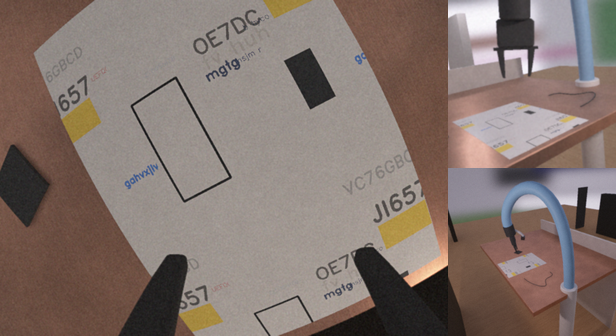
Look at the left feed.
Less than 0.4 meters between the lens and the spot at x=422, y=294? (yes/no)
no
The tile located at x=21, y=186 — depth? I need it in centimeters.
It's about 22 centimeters away.
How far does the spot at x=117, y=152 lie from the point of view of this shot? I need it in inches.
Approximately 8 inches.
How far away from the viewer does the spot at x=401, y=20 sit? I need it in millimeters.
About 164 millimeters.
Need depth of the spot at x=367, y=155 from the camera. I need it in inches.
Looks like 7 inches.
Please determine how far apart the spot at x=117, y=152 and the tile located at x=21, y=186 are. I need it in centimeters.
Roughly 10 centimeters in a straight line.
